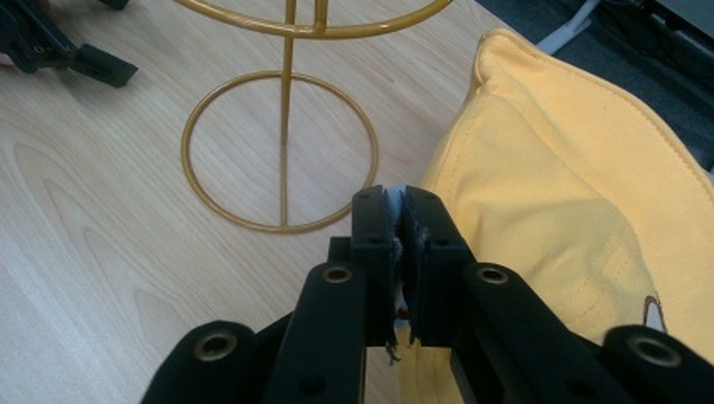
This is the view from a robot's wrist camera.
The real-world distance between pixel column 209, row 78 and pixel column 270, row 322 is approximately 22.1 cm.
Seen from the camera, pixel column 209, row 78 lies at a depth of 32.7 cm.
The distance from pixel column 98, row 359 to pixel column 155, row 36 is 27.7 cm.
Measured from the camera, pixel column 155, row 36 is 33.7 cm away.
Comparing pixel column 189, row 76 with pixel column 270, row 322, the object at greater depth is pixel column 189, row 76.
